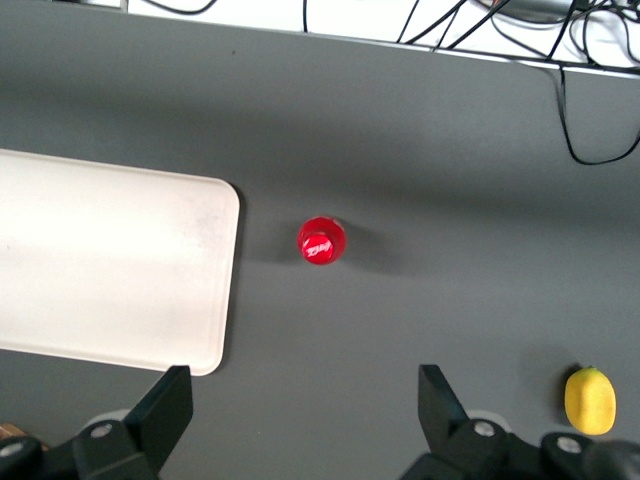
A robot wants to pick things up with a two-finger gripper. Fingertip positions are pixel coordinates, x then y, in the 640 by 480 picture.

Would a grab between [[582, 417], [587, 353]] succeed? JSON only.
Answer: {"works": false, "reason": "finger_hits_object"}

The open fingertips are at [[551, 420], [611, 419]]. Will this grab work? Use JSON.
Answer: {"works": true}

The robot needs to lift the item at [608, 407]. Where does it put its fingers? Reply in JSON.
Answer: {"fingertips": [[551, 387], [617, 384]]}

